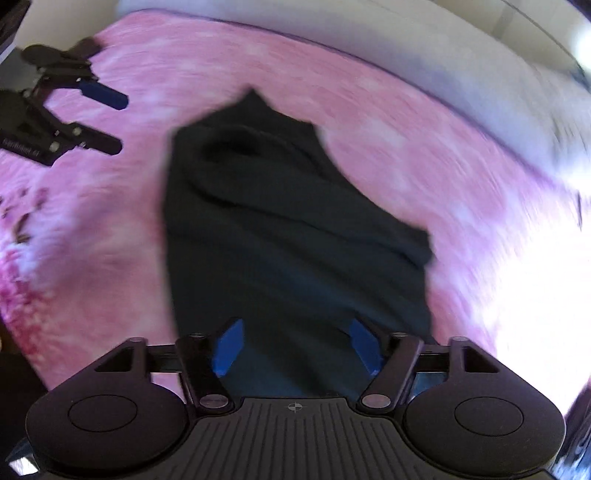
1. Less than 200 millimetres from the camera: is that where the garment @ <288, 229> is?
no
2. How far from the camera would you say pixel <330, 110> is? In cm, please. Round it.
50 centimetres
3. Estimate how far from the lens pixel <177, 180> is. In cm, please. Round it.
41 centimetres
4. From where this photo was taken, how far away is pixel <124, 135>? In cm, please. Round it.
45 centimetres
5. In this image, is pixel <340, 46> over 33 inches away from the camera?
no
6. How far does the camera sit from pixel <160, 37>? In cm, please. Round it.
59 centimetres
